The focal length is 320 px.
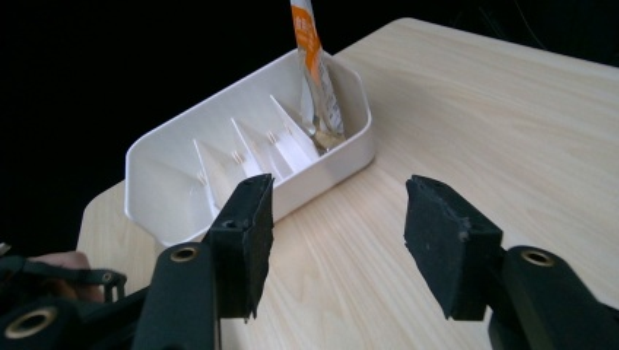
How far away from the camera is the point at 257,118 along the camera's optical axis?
15.21 inches

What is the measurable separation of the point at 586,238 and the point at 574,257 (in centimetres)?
1.8

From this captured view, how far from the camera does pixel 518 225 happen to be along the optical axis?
0.234 m

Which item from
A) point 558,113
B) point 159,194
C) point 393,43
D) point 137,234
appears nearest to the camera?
point 558,113

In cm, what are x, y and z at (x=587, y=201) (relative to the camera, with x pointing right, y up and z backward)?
(20.1, -2.0, -22.7)

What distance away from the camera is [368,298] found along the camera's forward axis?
0.237m

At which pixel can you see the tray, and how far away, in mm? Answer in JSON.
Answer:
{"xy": [332, 165], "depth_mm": 294}

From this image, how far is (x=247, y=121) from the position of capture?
383 mm

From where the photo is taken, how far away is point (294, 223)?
0.312 m

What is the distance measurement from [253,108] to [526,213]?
290 millimetres

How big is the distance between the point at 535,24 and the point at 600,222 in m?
1.188

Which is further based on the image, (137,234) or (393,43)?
(393,43)

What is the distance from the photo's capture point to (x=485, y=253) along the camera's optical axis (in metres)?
0.069

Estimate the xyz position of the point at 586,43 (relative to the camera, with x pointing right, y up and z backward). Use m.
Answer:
(0.904, 0.430, -1.029)

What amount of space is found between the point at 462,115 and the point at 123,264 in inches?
16.13

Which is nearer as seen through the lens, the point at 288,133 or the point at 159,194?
the point at 159,194

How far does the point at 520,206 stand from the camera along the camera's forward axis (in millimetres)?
243

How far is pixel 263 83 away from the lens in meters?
0.368

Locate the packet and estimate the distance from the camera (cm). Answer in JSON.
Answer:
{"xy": [314, 66], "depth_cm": 27.3}
